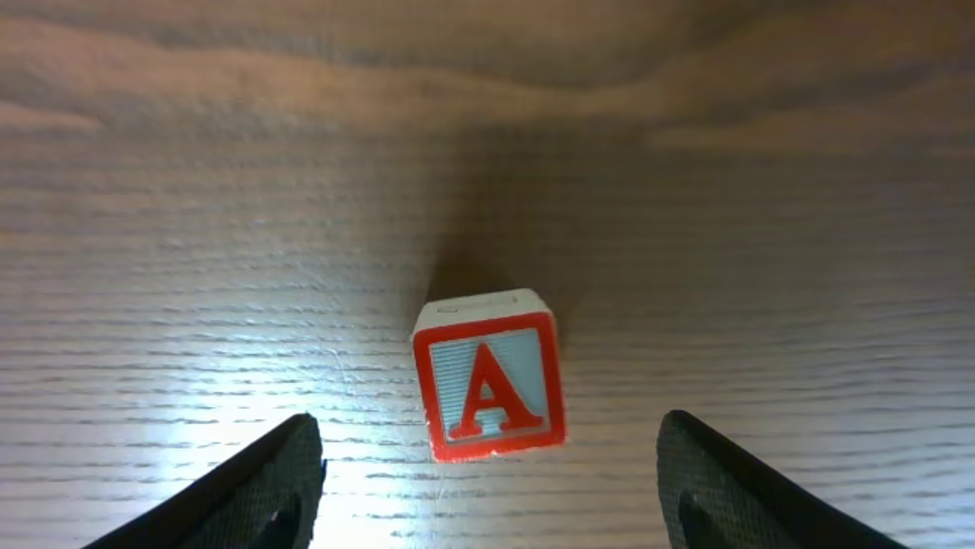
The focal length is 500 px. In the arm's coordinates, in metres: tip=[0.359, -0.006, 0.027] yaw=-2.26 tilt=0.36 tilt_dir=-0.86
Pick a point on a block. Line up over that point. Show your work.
Block: pixel (485, 340)
Going straight down, the gripper lands at: (479, 436)
Offset right in the picture: about 0.001 m
Offset up in the picture: about 0.020 m
Picture right, in the arm's axes = (cos(yaw), sin(yaw)) = (cos(-2.26), sin(-2.26)) = (-0.636, -0.772)
Picture up, in the arm's axes = (-sin(yaw), cos(yaw)) = (0.772, -0.636)
Move = offset right * picture right + offset up * picture up = 0.001 * (-0.636, -0.772) + 0.020 * (0.772, -0.636) = (0.015, -0.013) m
Target = tip + move = (0.359, -0.006) + (0.015, -0.013) = (0.374, -0.019) m
Length of the move = sqrt(0.015^2 + (-0.013)^2) = 0.01985 m
Lined up already (within 0.02 m)? 0.01985 < 0.02, so yes
